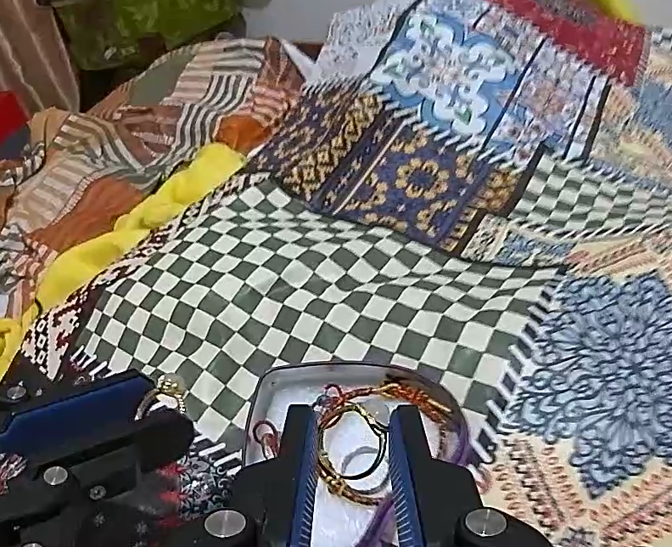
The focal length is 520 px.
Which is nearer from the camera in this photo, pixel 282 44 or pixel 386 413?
pixel 386 413

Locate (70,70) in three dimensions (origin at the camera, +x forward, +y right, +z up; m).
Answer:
(1.518, -0.894, 0.693)

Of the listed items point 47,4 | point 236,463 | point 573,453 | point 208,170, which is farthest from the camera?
point 47,4

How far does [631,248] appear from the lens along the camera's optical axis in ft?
0.93

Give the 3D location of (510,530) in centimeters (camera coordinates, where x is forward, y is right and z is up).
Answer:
(7.3, 2.8, -4.0)

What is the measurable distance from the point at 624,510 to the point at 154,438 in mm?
181

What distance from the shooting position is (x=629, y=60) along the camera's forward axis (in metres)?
0.51

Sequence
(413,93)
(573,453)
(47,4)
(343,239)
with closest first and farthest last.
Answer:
(573,453) < (343,239) < (413,93) < (47,4)

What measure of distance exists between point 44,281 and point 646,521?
0.48 metres

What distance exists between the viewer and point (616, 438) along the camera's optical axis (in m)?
0.21

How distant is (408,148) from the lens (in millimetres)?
425

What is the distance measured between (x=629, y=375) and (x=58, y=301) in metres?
0.42

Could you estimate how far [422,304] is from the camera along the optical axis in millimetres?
286

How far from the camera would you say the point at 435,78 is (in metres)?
0.45

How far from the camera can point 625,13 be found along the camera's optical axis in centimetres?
99.0

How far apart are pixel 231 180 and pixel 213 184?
0.125 feet

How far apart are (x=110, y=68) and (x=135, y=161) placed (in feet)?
2.77

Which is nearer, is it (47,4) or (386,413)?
(386,413)

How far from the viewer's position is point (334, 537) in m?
0.19

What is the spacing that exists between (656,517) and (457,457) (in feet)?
0.29

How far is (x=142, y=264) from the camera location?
0.35m

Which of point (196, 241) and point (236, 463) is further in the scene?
point (196, 241)

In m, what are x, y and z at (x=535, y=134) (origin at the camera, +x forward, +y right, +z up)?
(0.422, 0.173, 0.122)
